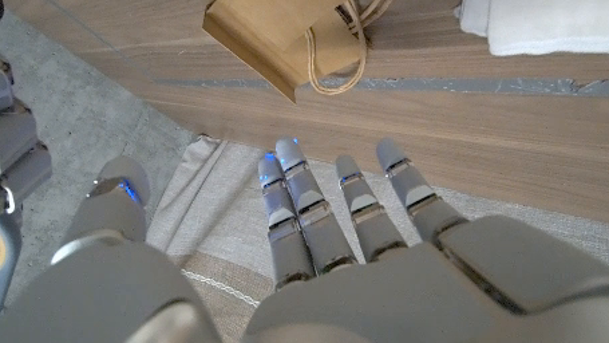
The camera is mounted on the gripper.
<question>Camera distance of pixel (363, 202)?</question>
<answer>Around 0.121 metres</answer>
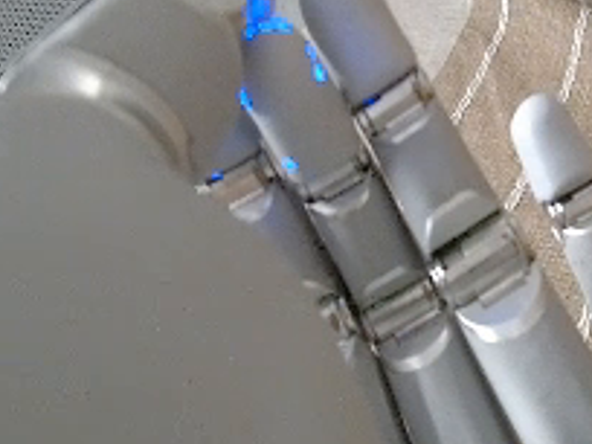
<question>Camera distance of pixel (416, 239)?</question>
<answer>Around 0.117 metres</answer>
